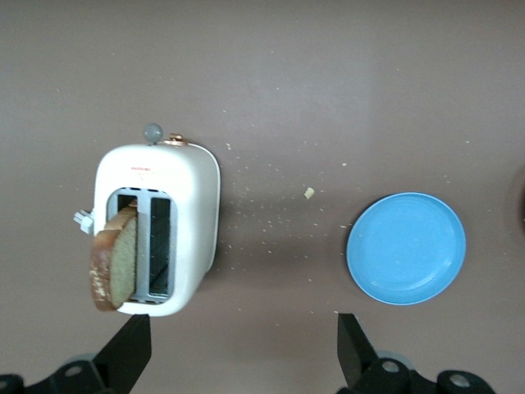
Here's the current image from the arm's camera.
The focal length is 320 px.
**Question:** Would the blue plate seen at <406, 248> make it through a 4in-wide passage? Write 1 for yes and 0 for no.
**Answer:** 0

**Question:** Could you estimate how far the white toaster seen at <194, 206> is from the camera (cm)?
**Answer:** Somewhere near 39.2cm.

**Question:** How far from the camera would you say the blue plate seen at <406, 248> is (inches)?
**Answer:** About 21.6in from the camera.

